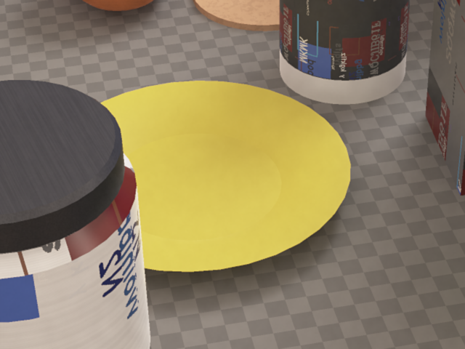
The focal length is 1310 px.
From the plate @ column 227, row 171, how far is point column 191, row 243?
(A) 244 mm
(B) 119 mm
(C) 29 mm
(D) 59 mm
(D) 59 mm

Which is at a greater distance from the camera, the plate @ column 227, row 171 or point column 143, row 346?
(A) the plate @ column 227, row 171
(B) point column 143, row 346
(A) the plate @ column 227, row 171

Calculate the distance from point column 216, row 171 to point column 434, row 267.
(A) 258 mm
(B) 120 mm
(B) 120 mm

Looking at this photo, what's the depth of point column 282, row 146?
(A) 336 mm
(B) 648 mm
(B) 648 mm

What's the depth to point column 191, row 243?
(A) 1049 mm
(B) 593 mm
(B) 593 mm

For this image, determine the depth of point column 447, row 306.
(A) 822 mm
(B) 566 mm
(B) 566 mm

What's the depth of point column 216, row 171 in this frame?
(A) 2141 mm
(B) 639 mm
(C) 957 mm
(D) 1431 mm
(B) 639 mm

